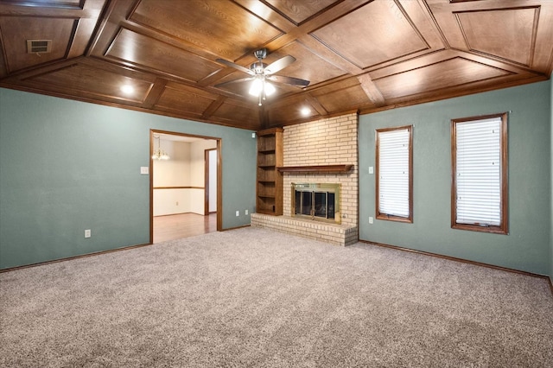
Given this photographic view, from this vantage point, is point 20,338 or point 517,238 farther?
point 517,238

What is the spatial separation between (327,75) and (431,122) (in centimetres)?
175

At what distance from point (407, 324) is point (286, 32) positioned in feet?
9.68

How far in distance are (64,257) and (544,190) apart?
253 inches

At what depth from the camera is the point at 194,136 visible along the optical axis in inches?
210

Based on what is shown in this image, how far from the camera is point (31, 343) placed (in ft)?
6.18

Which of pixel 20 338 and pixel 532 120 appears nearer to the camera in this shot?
pixel 20 338

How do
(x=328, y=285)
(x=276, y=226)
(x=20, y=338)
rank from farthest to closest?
(x=276, y=226)
(x=328, y=285)
(x=20, y=338)

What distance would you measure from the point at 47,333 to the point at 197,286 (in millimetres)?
1249

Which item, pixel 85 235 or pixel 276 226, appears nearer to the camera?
pixel 85 235

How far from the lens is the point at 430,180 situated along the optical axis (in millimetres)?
4031

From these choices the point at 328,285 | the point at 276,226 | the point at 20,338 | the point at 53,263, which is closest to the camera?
the point at 20,338

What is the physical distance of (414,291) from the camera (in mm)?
2760

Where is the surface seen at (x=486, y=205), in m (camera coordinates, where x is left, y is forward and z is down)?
(-2.86, 3.59, 0.29)

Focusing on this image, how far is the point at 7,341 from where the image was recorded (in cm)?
190

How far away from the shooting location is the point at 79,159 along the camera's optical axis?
3932 millimetres

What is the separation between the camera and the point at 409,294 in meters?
2.70

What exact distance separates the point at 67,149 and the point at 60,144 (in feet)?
0.36

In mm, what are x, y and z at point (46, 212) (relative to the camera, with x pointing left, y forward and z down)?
(3210, 3664, 392)

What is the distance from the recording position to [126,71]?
3574mm

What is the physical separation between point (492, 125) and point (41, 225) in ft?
20.6

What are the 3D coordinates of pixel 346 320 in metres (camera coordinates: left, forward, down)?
(-0.58, 2.20, 1.14)

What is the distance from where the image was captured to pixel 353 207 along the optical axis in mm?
4871
